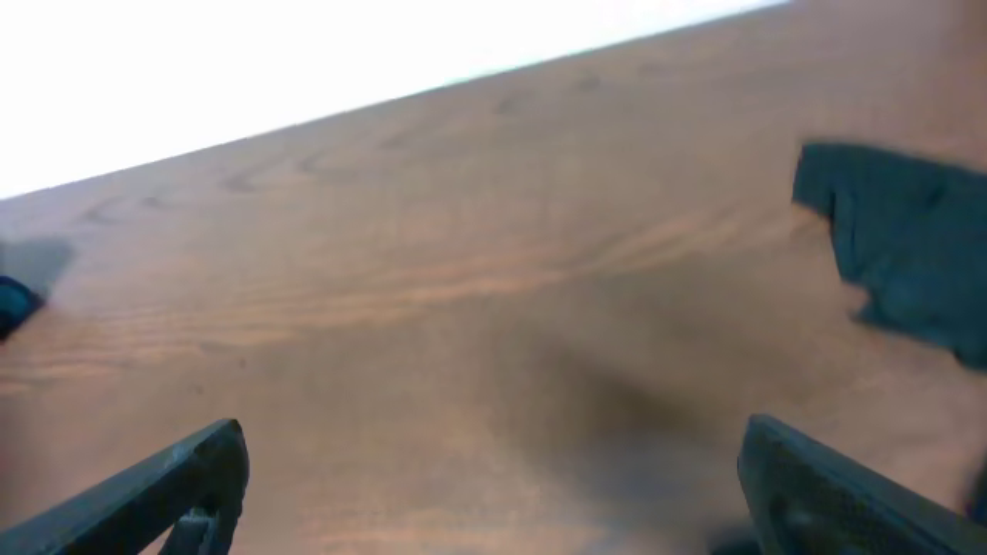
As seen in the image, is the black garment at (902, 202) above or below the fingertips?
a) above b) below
a

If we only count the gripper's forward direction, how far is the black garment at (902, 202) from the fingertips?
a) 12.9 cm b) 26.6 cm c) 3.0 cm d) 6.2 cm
b

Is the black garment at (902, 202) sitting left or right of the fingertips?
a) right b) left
a

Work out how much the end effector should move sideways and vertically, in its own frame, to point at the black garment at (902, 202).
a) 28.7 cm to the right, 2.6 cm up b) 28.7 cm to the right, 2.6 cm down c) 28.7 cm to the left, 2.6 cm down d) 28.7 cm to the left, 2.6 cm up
b

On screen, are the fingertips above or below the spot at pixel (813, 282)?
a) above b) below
b

